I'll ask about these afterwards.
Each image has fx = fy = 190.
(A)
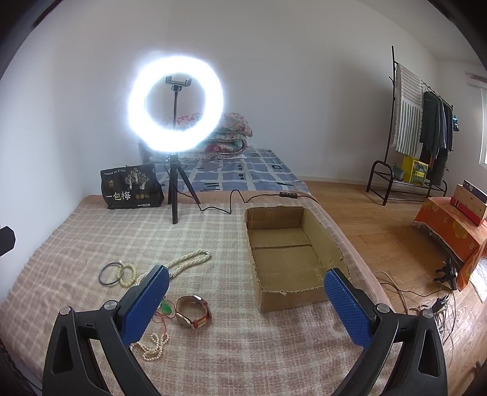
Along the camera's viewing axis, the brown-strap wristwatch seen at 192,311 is 281 millimetres out.
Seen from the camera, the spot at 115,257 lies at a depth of 370 millimetres.
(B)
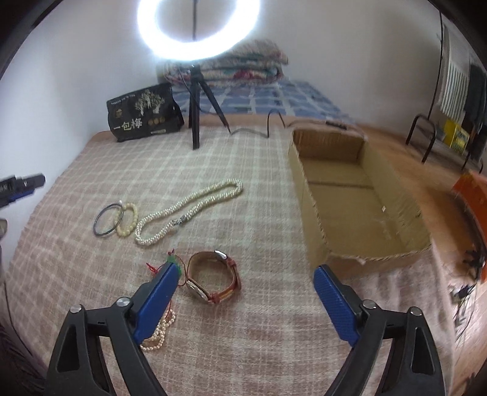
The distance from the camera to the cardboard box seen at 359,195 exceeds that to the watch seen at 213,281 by 78 millimetres.
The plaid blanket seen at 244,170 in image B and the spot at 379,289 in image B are 288 millimetres apart.
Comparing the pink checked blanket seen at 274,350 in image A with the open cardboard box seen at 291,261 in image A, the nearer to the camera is the pink checked blanket.
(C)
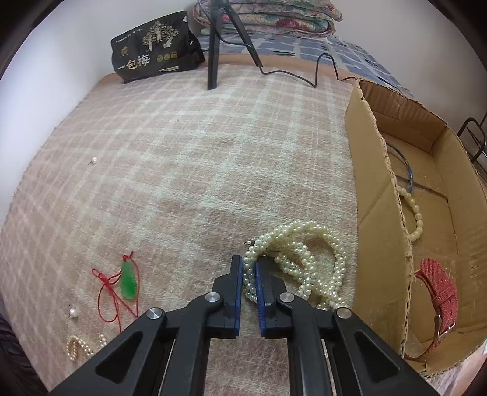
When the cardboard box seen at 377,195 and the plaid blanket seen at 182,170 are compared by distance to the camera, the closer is the cardboard box.
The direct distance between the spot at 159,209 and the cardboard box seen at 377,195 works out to 163 millimetres.
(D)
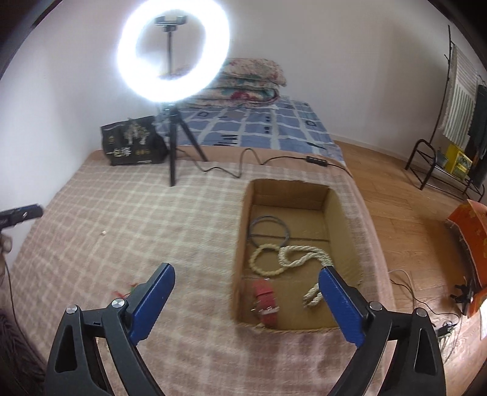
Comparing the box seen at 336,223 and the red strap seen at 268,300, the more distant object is the box.
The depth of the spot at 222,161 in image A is 1211 millimetres.
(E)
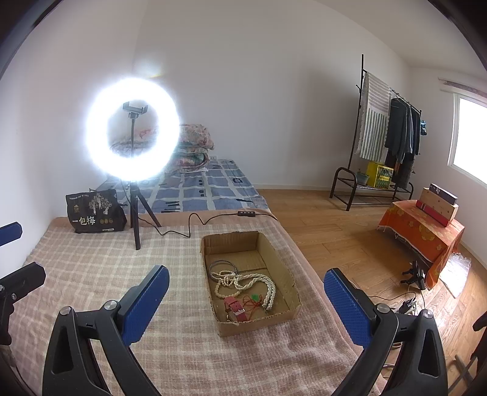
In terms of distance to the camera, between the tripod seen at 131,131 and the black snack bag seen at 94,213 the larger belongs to the black snack bag.
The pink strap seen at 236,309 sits 300 millimetres from the camera.
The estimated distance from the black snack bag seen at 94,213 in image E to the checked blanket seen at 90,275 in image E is 242 millimetres.
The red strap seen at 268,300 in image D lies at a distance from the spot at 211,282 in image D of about 110 millimetres.
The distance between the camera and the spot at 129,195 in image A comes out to 565 millimetres.
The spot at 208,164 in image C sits 165 millimetres from the camera.
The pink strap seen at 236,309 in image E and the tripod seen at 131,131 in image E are 489 millimetres apart.
